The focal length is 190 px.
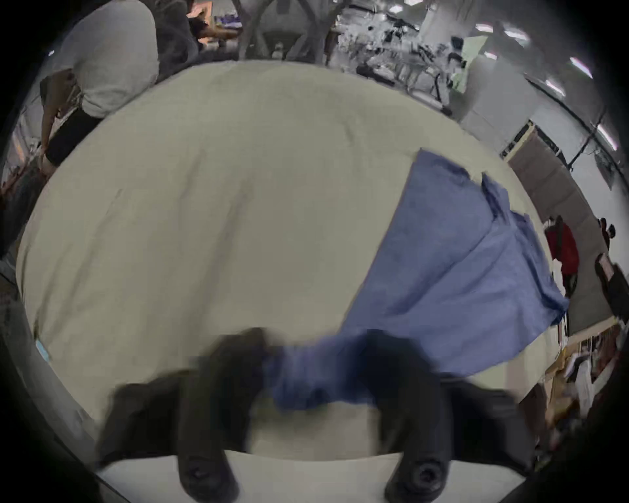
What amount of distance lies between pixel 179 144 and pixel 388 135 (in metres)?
0.35

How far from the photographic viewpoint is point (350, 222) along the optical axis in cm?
17.3

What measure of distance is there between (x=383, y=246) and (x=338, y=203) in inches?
2.40

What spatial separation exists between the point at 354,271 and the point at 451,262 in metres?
0.14

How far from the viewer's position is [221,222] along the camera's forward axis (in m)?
0.15

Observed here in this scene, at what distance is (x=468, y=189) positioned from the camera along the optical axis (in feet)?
0.82

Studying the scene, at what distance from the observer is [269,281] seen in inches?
5.33

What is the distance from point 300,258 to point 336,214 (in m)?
0.06

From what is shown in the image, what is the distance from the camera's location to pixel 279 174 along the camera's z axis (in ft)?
0.61

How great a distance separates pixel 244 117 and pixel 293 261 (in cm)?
26.1

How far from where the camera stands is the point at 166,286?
0.12m

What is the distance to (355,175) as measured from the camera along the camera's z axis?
0.678 ft

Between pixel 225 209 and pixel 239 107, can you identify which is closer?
pixel 225 209

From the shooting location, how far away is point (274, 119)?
9.56 inches

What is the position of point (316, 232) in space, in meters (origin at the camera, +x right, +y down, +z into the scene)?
(0.002, -0.018, 0.161)

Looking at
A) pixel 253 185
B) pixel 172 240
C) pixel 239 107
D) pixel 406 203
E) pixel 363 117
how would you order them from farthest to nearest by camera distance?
pixel 363 117
pixel 239 107
pixel 406 203
pixel 253 185
pixel 172 240

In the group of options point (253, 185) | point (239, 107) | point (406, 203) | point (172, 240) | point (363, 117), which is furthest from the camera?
point (363, 117)

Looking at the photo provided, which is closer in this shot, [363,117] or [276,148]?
[276,148]

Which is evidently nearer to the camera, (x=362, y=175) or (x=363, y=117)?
(x=362, y=175)

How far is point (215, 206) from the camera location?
6.09 inches

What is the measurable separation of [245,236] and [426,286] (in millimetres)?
182

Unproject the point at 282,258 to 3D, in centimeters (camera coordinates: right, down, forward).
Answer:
(-2.6, 0.5, 14.5)

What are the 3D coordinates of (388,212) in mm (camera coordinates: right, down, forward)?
(80, -43, 190)
